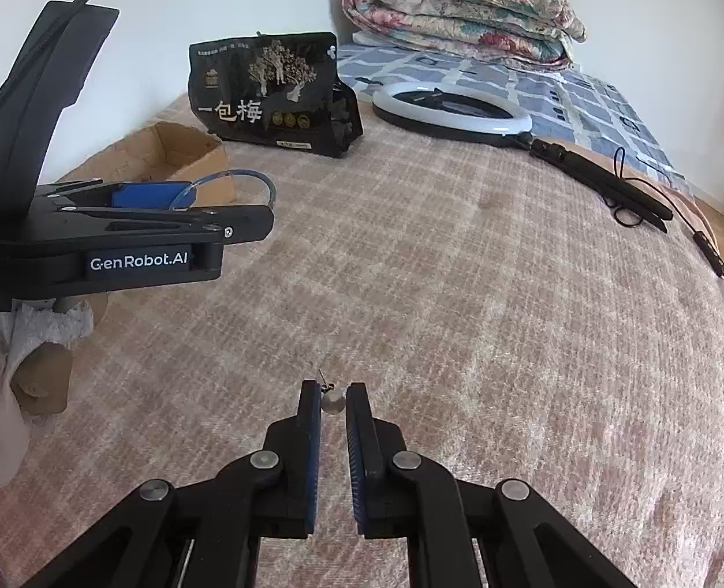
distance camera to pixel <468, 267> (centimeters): 27
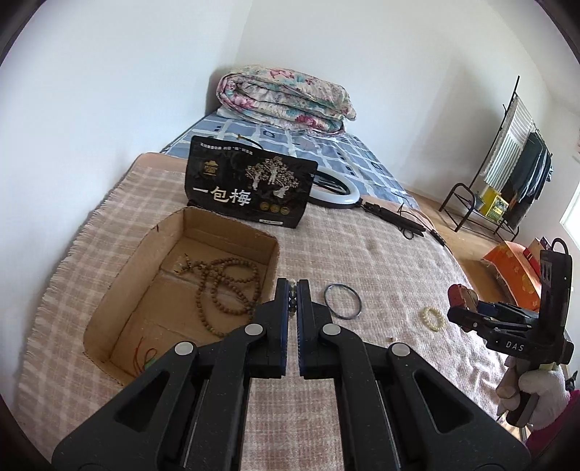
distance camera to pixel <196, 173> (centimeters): 37
